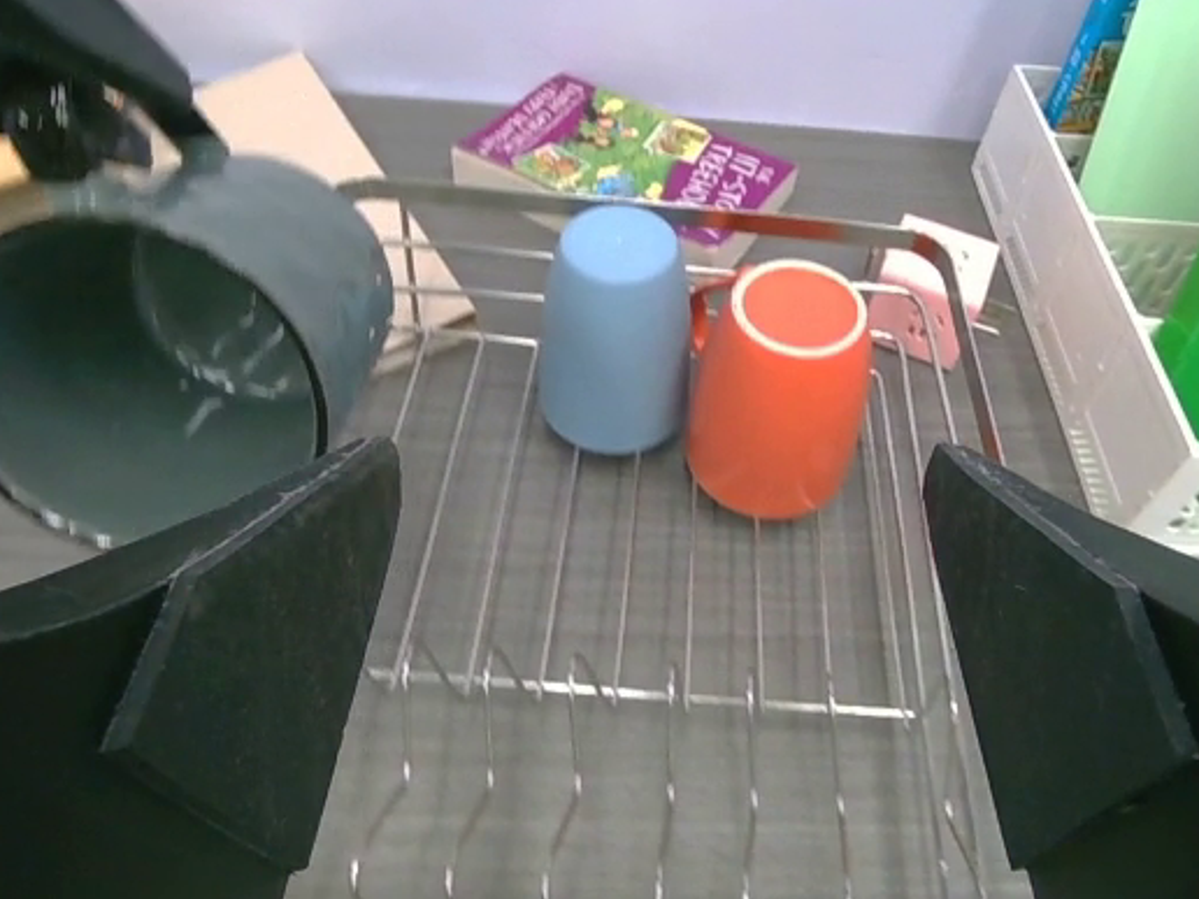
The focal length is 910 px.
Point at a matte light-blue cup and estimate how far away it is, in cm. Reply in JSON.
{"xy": [616, 312], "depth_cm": 39.0}
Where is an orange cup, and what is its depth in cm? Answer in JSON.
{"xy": [788, 349], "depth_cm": 36.4}
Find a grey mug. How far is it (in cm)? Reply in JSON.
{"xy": [156, 347], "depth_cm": 24.8}
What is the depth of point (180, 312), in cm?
24.9
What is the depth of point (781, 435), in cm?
38.9
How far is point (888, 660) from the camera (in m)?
0.417
